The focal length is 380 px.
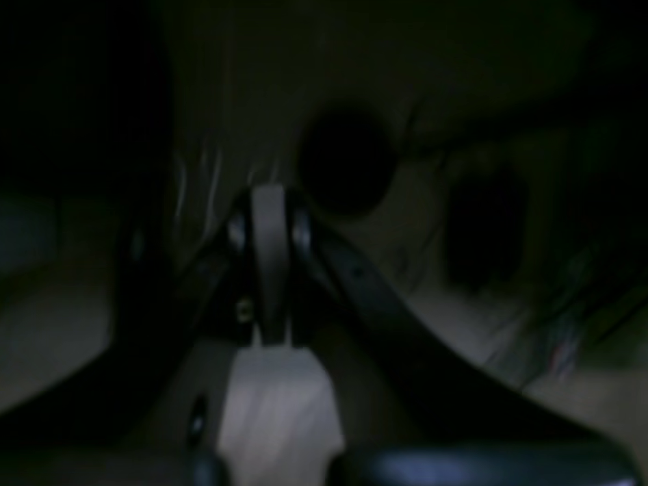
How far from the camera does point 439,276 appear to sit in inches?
20.36

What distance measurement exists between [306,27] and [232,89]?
112 millimetres

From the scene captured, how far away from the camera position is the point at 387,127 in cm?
47.4

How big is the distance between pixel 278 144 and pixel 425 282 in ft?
0.85

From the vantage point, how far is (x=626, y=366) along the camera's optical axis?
2.055 ft

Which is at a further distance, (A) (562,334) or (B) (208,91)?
(A) (562,334)

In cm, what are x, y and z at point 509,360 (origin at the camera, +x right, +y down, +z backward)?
(26.1, 16.7, -56.4)

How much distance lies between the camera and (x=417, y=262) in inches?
19.91

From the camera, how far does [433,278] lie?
0.52 meters

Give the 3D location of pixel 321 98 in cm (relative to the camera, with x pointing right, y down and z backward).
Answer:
(-0.4, -17.1, -44.7)

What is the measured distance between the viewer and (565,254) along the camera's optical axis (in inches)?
22.46

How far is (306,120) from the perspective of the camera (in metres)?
0.44

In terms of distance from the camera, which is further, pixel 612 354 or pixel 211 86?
pixel 612 354

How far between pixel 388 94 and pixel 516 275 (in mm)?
306

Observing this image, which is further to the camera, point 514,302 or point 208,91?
point 514,302

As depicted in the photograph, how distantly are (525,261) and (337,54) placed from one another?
376mm

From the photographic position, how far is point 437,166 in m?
0.50

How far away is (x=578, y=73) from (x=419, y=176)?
0.883ft

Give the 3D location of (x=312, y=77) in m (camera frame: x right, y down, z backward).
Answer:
(-0.015, -0.194, -0.440)

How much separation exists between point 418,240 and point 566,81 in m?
0.30

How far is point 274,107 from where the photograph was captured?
432 millimetres
